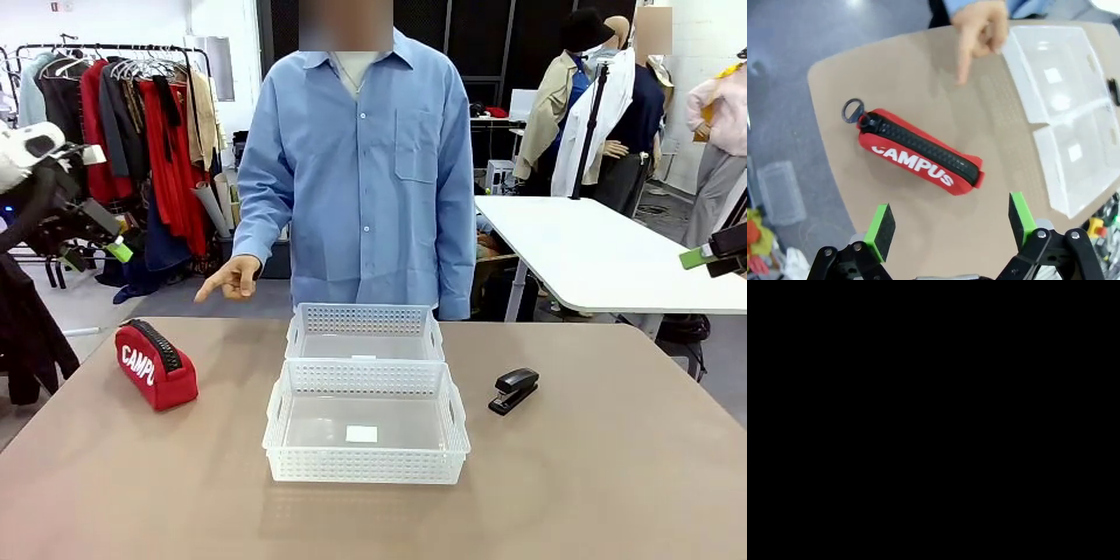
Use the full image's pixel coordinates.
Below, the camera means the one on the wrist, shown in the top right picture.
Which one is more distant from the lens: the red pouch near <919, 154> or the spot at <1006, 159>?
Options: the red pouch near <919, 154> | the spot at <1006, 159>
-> the spot at <1006, 159>
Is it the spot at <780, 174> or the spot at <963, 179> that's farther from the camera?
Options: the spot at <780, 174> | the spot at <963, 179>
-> the spot at <780, 174>
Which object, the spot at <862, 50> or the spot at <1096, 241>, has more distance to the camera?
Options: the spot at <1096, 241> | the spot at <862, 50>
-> the spot at <1096, 241>
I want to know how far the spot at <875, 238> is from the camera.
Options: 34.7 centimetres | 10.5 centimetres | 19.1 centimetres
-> 10.5 centimetres
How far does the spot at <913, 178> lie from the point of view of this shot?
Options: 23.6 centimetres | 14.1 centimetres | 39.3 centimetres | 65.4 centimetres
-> 39.3 centimetres
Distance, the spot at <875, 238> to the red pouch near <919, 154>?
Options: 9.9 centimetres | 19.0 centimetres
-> 19.0 centimetres
